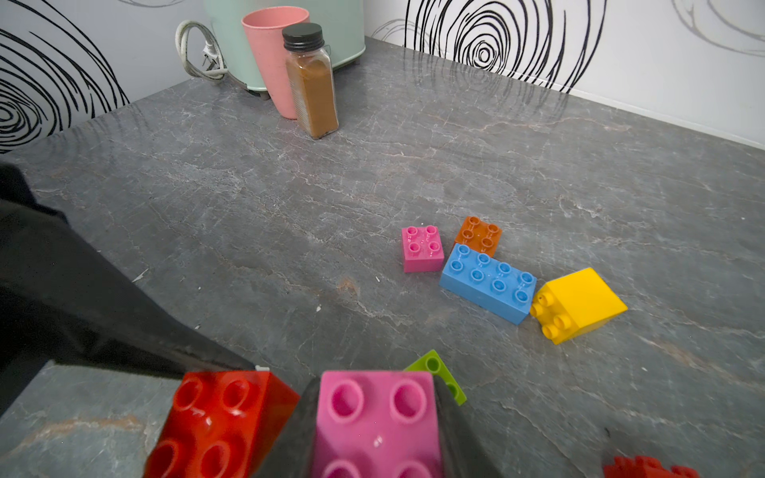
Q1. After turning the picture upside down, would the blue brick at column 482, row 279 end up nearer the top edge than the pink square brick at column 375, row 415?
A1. No

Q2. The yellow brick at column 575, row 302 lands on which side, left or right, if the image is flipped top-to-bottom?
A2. Right

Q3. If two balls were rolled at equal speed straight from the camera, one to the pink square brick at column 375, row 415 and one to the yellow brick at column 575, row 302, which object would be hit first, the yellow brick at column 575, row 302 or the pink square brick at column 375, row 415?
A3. The pink square brick

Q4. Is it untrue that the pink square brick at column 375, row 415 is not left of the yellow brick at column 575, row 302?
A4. Yes

